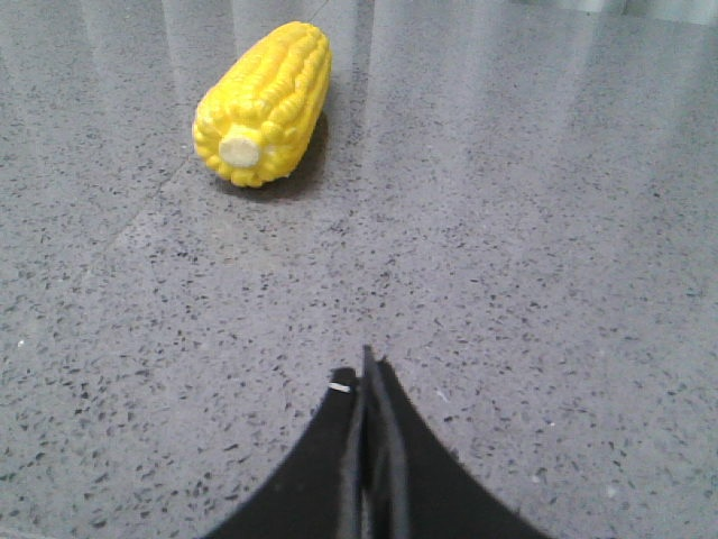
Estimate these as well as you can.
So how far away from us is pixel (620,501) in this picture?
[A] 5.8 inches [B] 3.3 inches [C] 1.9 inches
[A] 5.8 inches
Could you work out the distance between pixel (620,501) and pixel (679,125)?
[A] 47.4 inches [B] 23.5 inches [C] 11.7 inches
[C] 11.7 inches
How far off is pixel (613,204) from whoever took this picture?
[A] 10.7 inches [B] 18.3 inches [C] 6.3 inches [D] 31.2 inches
[A] 10.7 inches
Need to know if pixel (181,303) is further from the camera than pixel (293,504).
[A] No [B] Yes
[B] Yes
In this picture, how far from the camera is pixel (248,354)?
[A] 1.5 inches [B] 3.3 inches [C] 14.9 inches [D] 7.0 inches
[D] 7.0 inches
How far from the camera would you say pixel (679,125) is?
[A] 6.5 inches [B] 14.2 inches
[B] 14.2 inches
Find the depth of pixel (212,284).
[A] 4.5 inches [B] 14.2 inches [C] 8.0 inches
[C] 8.0 inches
